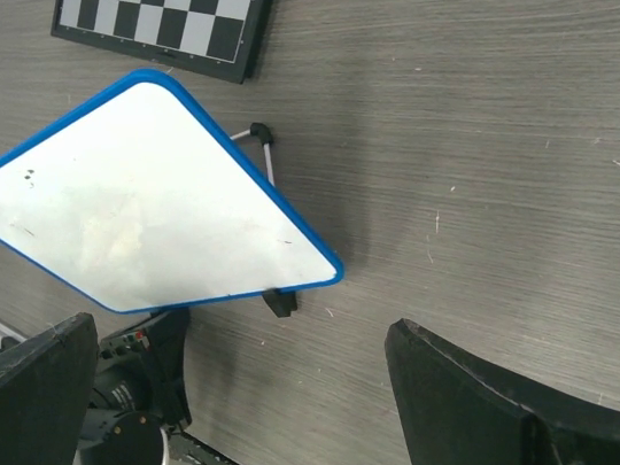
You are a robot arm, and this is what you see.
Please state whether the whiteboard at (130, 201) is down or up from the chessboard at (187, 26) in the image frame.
down
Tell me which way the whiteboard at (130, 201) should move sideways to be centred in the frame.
right
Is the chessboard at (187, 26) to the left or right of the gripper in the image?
left
